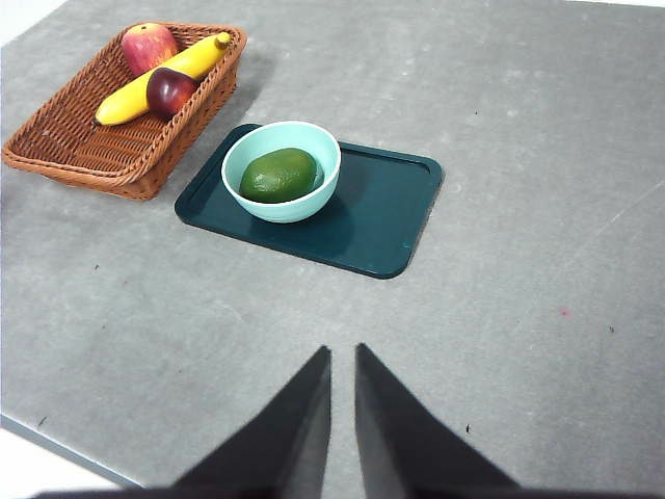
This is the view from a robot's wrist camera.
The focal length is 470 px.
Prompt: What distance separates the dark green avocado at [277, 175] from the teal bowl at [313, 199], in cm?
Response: 4.6 cm

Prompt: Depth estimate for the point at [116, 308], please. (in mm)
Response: It's roughly 461 mm from the lens.

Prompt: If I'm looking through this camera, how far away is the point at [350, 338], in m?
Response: 0.414 m, roughly.

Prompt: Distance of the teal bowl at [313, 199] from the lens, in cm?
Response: That's 44.8 cm.

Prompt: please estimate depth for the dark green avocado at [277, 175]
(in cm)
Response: Around 46.3 cm.

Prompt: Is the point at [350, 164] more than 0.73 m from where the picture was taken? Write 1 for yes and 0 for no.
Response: 0

